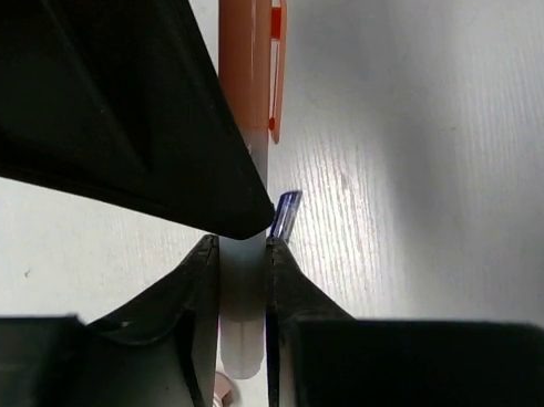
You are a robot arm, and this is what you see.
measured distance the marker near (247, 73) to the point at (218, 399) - 11.5 in.
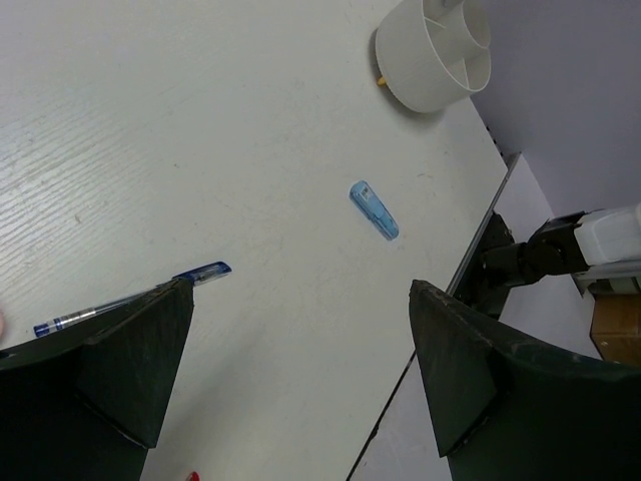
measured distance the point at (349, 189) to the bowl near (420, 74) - 6.6 in.
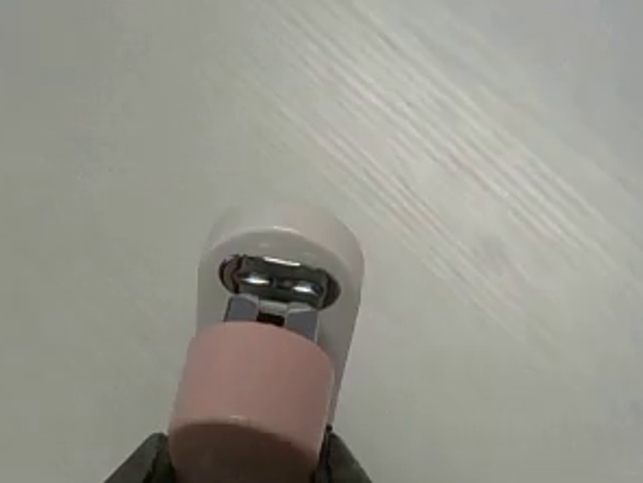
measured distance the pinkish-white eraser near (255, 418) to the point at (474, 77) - 11.9 in.
